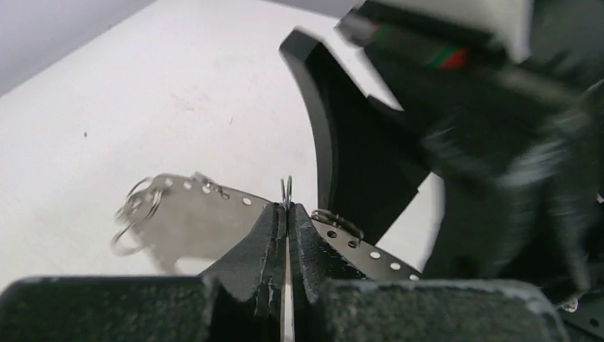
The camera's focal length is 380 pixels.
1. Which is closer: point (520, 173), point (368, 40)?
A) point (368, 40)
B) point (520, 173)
B
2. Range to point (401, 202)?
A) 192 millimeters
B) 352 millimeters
A
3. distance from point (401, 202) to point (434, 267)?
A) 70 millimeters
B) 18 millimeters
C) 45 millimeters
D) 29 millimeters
A
